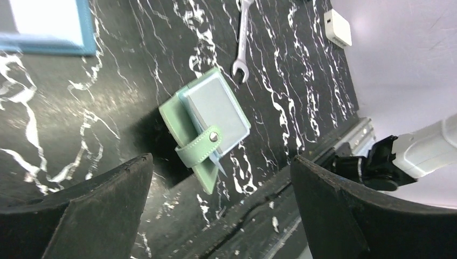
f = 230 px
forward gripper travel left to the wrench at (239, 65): 230mm
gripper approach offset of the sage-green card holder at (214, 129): 65mm
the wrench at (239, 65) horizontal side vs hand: right
